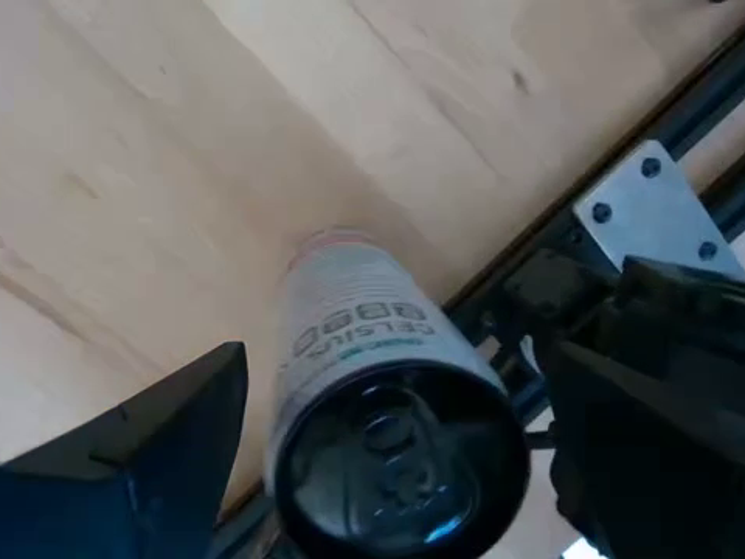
1. Say how far the tool tip is from the bracket near x=641, y=210. (in inches)
6.6
2. Say how far the tool tip is from the white can near x=385, y=412. (in inches)
0.5
